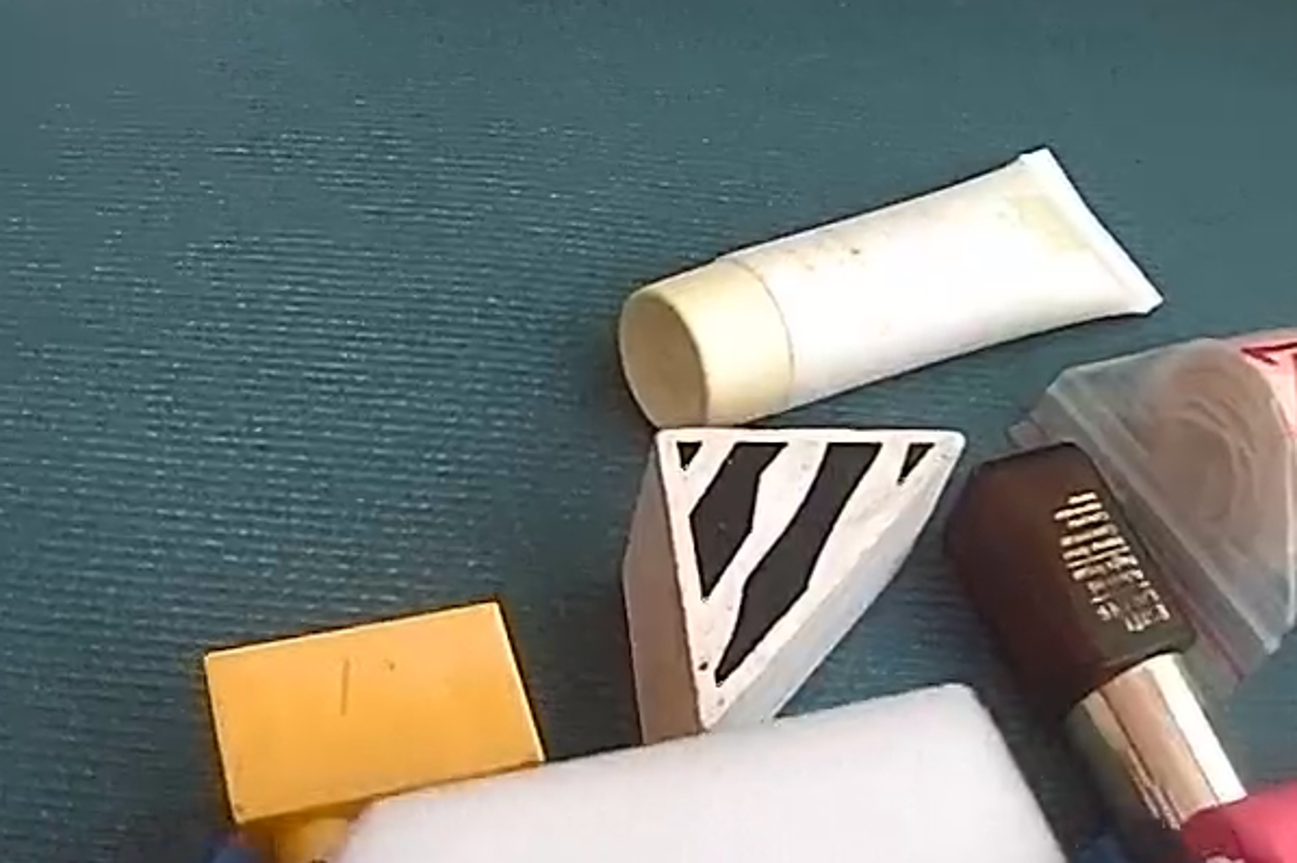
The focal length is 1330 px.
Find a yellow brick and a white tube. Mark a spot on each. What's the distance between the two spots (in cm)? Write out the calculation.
Yellow brick: pixel (371, 725), depth: about 12.8 cm
White tube: pixel (892, 291), depth: about 19.9 cm
Difference in the image plane: about 8.3 cm
Depth difference = 19.9 - 12.8 = 7.1 cm
Straight-line distance = sqrt(difference in the image plane^2 + depth difference^2) = sqrt(8.3^2 + 7.1^2) = 10.9 cm
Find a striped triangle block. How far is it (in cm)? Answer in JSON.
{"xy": [766, 569], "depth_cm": 14.9}
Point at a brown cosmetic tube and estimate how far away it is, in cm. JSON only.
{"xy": [1092, 616], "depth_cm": 16.7}
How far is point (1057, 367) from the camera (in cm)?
22.3
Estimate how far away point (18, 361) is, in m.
0.190
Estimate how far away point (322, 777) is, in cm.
12.3
